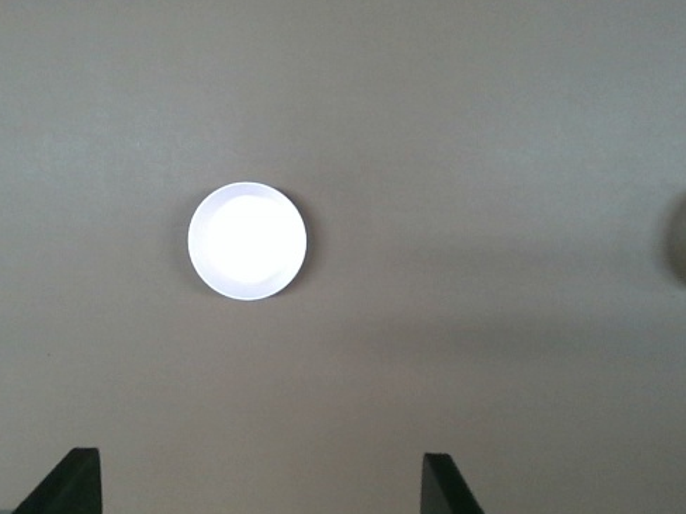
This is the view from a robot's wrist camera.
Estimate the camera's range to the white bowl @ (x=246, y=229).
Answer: 58.6 cm
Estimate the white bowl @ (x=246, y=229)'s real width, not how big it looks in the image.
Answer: 11.9 cm
